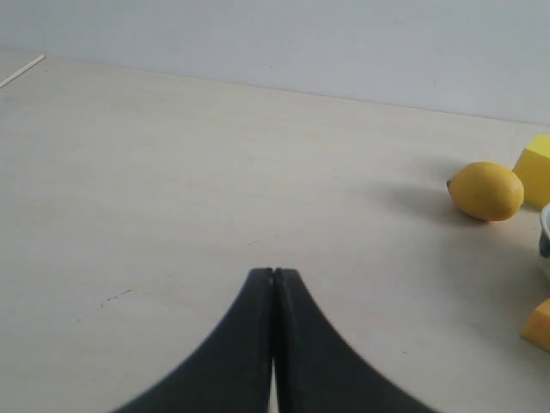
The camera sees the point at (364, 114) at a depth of 24.9in.
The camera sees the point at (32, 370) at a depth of 10.6in.
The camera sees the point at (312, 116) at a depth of 23.9in.
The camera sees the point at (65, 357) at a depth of 10.9in.
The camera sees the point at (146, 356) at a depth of 11.1in.
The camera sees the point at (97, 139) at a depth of 19.5in.
